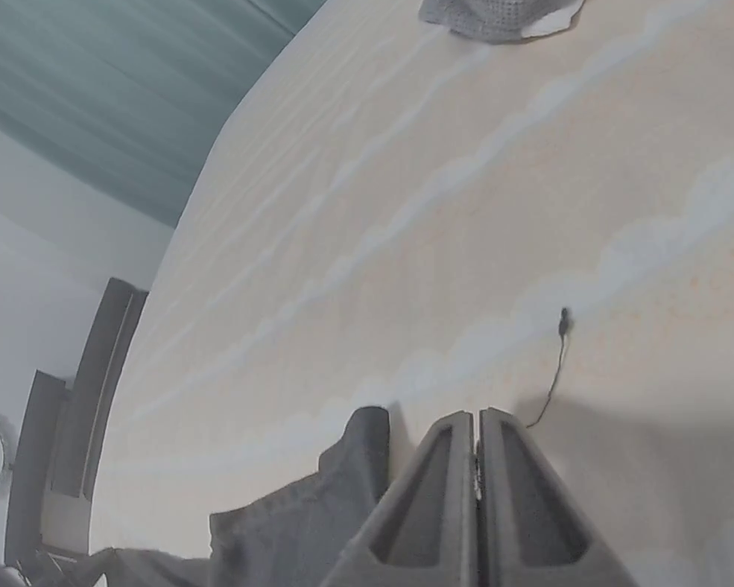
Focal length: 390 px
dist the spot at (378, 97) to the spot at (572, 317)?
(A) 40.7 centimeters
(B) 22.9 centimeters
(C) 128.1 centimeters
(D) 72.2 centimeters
(B)
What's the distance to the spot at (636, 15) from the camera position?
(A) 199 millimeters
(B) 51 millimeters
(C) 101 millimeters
(C)
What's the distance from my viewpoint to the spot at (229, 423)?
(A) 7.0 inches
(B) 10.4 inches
(B)
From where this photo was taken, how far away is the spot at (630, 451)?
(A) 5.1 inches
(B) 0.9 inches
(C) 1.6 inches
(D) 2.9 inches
(D)
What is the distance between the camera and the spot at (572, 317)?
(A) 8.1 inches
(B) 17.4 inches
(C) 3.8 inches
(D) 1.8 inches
(C)
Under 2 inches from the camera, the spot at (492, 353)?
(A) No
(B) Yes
(A)
